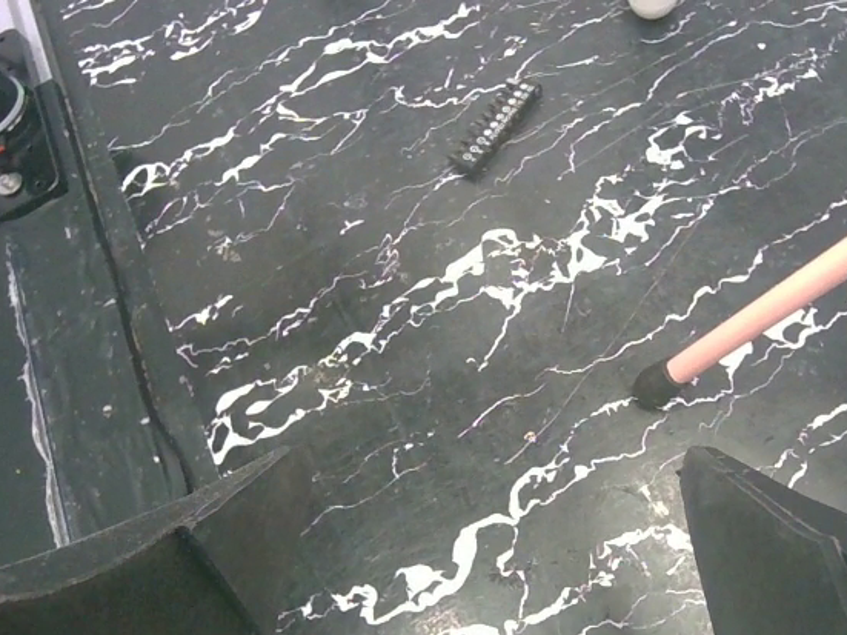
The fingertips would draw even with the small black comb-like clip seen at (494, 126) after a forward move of 308 millimeters.
